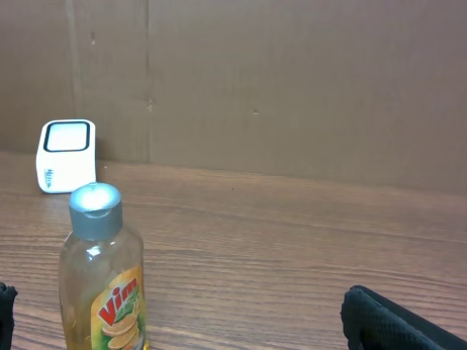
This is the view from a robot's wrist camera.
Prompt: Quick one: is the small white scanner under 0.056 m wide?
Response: No

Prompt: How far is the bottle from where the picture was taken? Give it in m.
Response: 0.20

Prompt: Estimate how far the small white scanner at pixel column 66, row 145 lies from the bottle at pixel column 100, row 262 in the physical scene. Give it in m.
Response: 0.38

